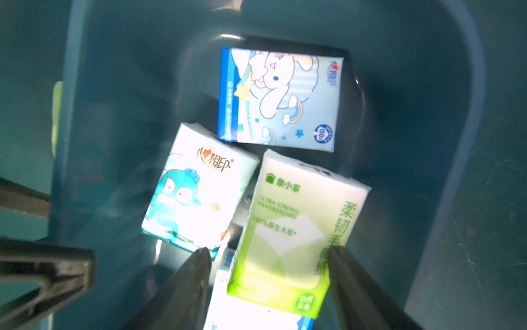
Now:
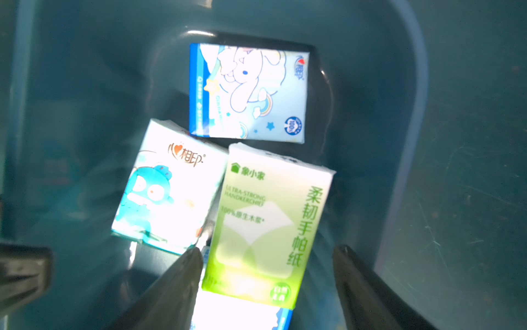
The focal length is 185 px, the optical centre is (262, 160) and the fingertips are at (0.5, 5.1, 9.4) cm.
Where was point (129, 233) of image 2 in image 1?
[158, 232]
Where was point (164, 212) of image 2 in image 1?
[191, 214]
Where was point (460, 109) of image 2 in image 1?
[506, 119]
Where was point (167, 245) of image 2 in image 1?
[193, 246]
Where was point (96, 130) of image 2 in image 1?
[131, 132]
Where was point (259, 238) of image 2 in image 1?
[289, 249]
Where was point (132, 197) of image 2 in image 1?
[161, 198]
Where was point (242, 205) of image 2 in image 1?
[275, 216]
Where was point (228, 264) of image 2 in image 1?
[256, 272]
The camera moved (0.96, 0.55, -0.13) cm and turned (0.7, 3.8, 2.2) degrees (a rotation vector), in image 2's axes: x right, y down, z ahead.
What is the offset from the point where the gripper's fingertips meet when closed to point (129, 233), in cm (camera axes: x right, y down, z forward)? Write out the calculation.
In image 1: (158, 232)
Lens distortion: small
Corrected for the turn = (158, 232) rotated by (-0.7, -3.8, -2.2) degrees = (144, 242)
Shift in x = 144 − 129 = 15 px
Pixels from centre = 144 − 262 = -118 px
Depth = (focal length × move right − pixels from centre × move ahead) ÷ shift = (185 × 0.96 − (-118) × (-0.13)) ÷ 15 = (177.6 − 15.34) ÷ 15 = 162.26 ÷ 15 = 10.8 cm
Right of the camera ≈ -7.7 cm
Down from the camera ≈ 4.0 cm
Offset = (right, down, depth) − fingertips = (-7.7, 4.0, 10.8) − (0.5, 5.1, 9.4) = (-8.2, -1.1, 1.4) cm
Is that point where the fingertips would close? no
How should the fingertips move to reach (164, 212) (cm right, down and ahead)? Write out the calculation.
In image 1: (191, 214)
Lens distortion: small
Corrected for the turn = (191, 214) rotated by (-0.7, -3.8, -2.2) degrees = (179, 221)
Shift in x = 179 − 164 = 15 px
Pixels from centre = 179 − 262 = -83 px
Depth = (focal length × move right − pixels from centre × move ahead) ÷ shift = (185 × 0.96 − (-83) × (-0.13)) ÷ 15 = (177.6 − 10.79) ÷ 15 = 166.81 ÷ 15 = 11.1 cm
Right of the camera ≈ -5.9 cm
Down from the camera ≈ 2.9 cm
Offset = (right, down, depth) − fingertips = (-5.9, 2.9, 11.1) − (0.5, 5.1, 9.4) = (-6.4, -2.2, 1.7) cm
Is that point where the fingertips would close? no
